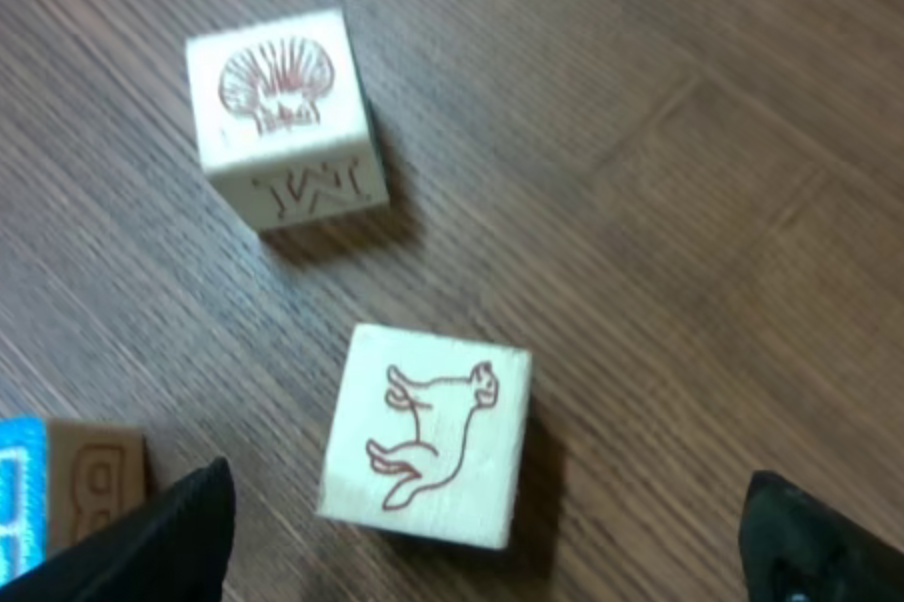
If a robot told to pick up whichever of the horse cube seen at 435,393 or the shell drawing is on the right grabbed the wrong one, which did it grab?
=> The shell drawing
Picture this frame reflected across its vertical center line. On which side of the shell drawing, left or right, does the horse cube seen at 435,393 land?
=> Left
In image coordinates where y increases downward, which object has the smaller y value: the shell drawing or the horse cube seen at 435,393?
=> The shell drawing
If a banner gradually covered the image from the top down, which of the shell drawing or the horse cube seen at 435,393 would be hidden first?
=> The shell drawing
